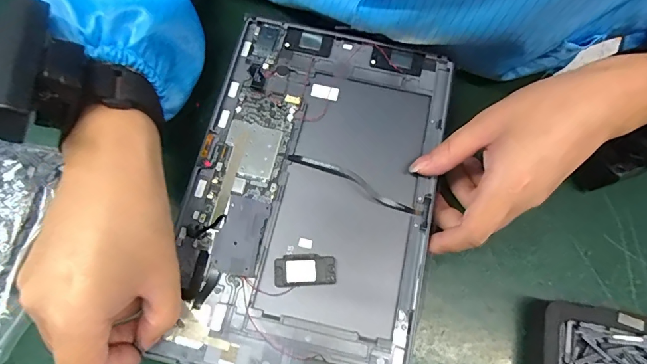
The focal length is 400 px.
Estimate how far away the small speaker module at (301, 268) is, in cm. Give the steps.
Edges: (274, 271), (336, 268)
Actual span ≈ 4.1 cm
Span in the image = √((336 - 274)² + (271 - 268)²) = 62 px
Depth = focal length × actual span / span in the image = 400 × 4.1 / 62 = 26.5 cm
